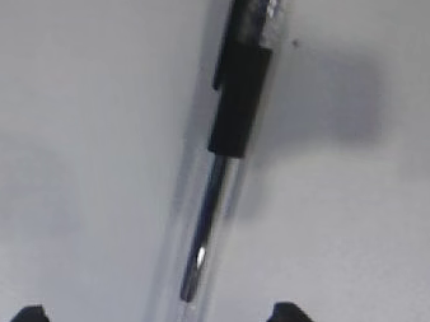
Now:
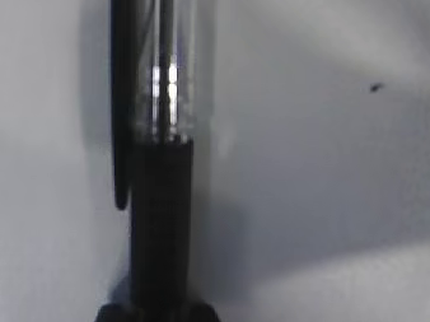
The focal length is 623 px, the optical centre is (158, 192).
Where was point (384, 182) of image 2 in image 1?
[301, 98]
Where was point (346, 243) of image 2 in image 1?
[279, 142]
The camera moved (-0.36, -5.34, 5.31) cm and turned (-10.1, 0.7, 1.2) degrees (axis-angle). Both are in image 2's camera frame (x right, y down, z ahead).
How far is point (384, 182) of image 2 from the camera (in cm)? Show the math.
Match in image 1: (301, 98)
Lens distortion: small
With the camera's turn undone = (301, 98) rotated by (10.1, -0.7, -1.2) degrees = (296, -21)
Parallax in y = -21 - 182 = -203 px
Pixels from centre = -21 - 192 = -213 px
Depth = (focal length * move down - pixels from centre * move ahead) / parallax = (623 * (-5.34) - (-213) * 5.31) / (-203) = (-3326.82 - (-1131.03)) / (-203) = -2195.79 / (-203) = 10.8 cm
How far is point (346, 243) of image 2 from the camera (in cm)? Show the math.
Match in image 1: (279, 142)
Lens distortion: small
With the camera's turn undone = (279, 142) rotated by (10.1, -0.7, -1.2) degrees = (272, 26)
Parallax in y = 26 - 243 = -217 px
Pixels from centre = 26 - 192 = -166 px
Depth = (focal length * move down - pixels from centre * move ahead) / parallax = (623 * (-5.34) - (-166) * 5.31) / (-217) = (-3326.82 - (-881.46)) / (-217) = -2445.36 / (-217) = 11.3 cm
